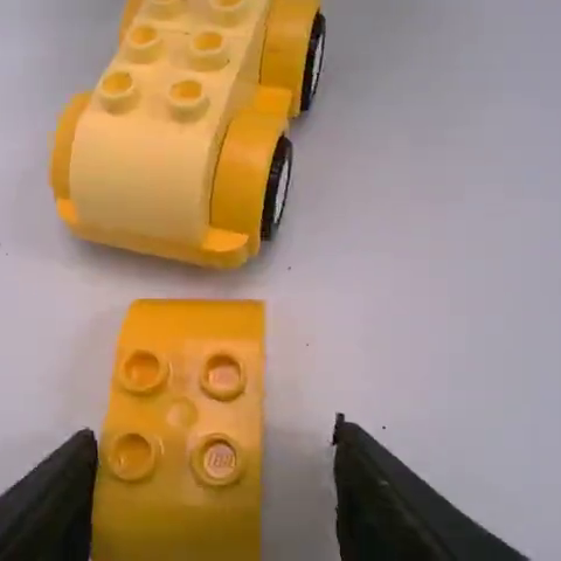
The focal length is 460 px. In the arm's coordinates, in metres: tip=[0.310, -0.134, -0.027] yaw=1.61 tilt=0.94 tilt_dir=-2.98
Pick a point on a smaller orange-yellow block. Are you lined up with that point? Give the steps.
Smaller orange-yellow block: pixel (181, 414)
Spot straight below the gripper: (218, 450)
Gap right in the image ≈ -0.006 m
Gap up in the image ≈ 0.005 m
Image right, in the arm's axes = (cos(yaw), sin(yaw)) = (cos(1.61), sin(1.61)) = (-0.039, 0.999)
Image up, in the arm's axes = (-sin(yaw), cos(yaw)) = (-0.999, -0.039)
Move = gap right × image right + gap up × image up = -0.006 × (-0.039, 0.999) + 0.005 × (-0.999, -0.039) = (-0.005, -0.006) m
Target = tip + move = (0.310, -0.134) + (-0.005, -0.006) = (0.305, -0.140) m
Distance to move = √((-0.005)² + (-0.006)²) = 0.008 m
Lined up (within 0.02 m)? 0.008 < 0.02, so yes
